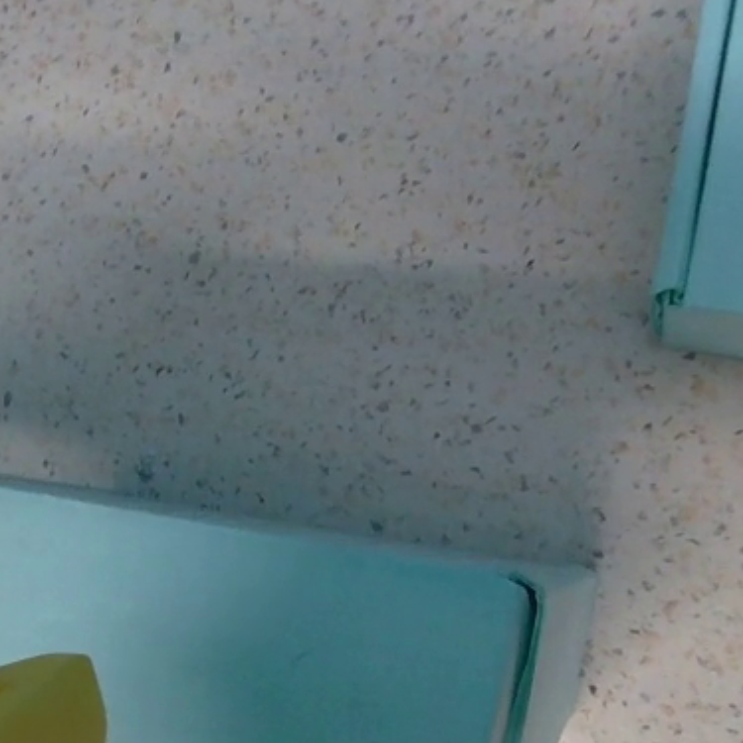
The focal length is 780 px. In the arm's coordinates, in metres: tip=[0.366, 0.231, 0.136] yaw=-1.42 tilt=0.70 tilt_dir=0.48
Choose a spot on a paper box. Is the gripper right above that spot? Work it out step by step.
Paper box: at (363, 694)
Going straight down, the gripper lands at: (481, 667)
Gap right in the picture: about -0.019 m
Gap up in the picture: about -0.004 m
Picture right, in the arm's axes = (cos(yaw), sin(yaw)) = (cos(-1.42), sin(-1.42)) = (0.150, -0.989)
Picture up, in the arm's axes = (-sin(yaw), cos(yaw)) = (0.989, 0.150)
Move = gap right * picture right + gap up * picture up = -0.019 * (0.150, -0.989) + (-0.004) * (0.989, 0.150) = (-0.007, 0.018) m
New position = tip + move = (0.366, 0.231) + (-0.007, 0.018) = (0.359, 0.249) m
Length of the move = sqrt((-0.007)^2 + 0.018^2) = 0.019 m
Lined up (within 0.02 m)? 0.019 < 0.02, so yes
